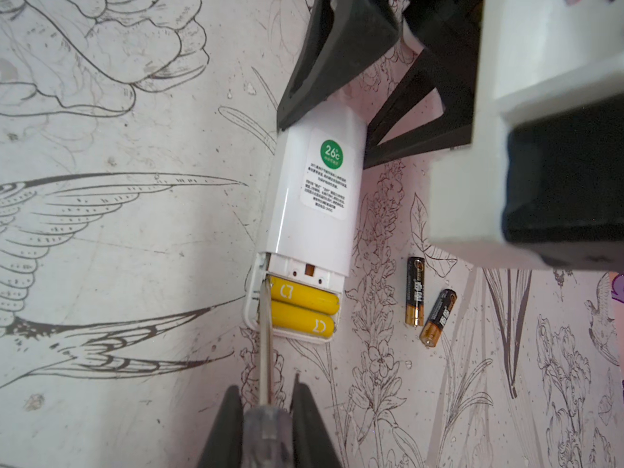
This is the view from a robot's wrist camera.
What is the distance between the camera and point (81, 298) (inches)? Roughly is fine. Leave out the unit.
5
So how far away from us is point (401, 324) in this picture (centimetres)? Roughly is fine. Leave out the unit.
23
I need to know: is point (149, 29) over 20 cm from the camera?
No.
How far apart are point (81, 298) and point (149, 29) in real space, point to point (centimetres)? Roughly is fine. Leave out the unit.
12
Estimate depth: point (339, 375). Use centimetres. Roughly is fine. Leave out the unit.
19
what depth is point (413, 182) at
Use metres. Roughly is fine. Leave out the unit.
0.25
